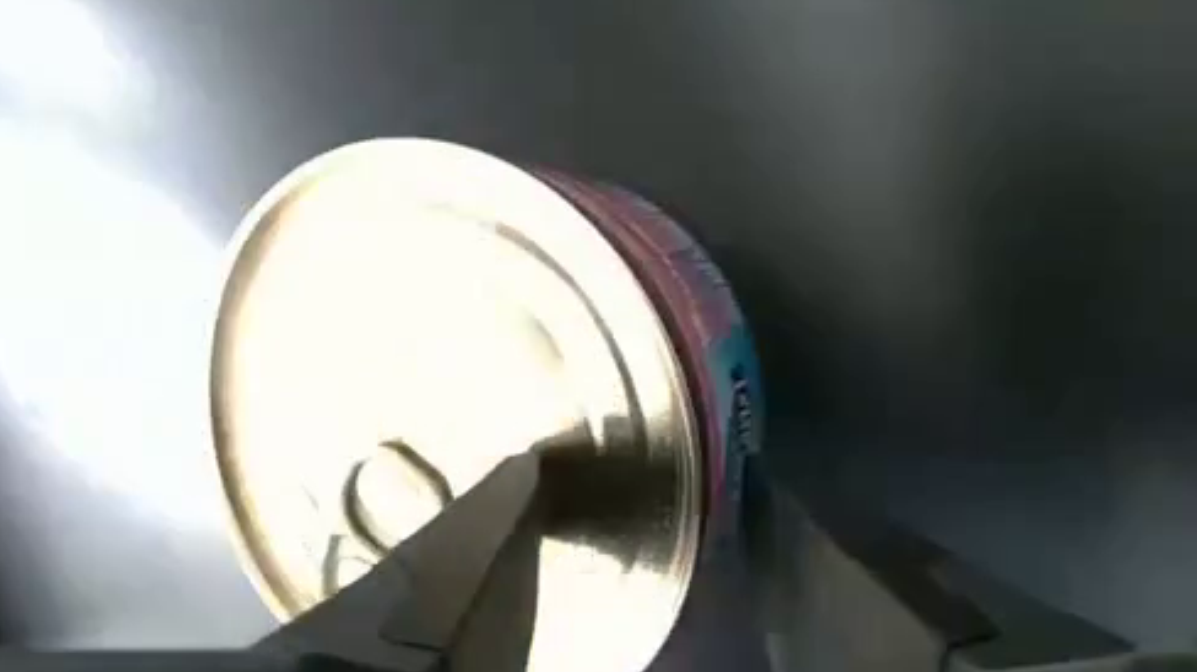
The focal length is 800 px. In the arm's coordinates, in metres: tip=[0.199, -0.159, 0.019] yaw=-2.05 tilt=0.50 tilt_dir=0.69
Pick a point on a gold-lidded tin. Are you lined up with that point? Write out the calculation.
Gold-lidded tin: at (464, 420)
Where the gripper would land: (652, 496)
Offset right in the image ≈ -0.019 m
Offset up in the image ≈ 0.012 m
Image right, in the arm's axes = (cos(yaw), sin(yaw)) = (cos(-2.05), sin(-2.05)) = (-0.461, -0.887)
Image up, in the arm's axes = (-sin(yaw), cos(yaw)) = (0.887, -0.461)
Move = offset right × image right + offset up × image up = -0.019 × (-0.461, -0.887) + 0.012 × (0.887, -0.461) = (0.019, 0.011) m
Target = tip + move = (0.199, -0.159) + (0.019, 0.011) = (0.218, -0.148) m
Distance to move = √(0.019² + 0.011²) = 0.022 m
Lined up (within 0.02 m)? 0.022 ≥ 0.02, so no
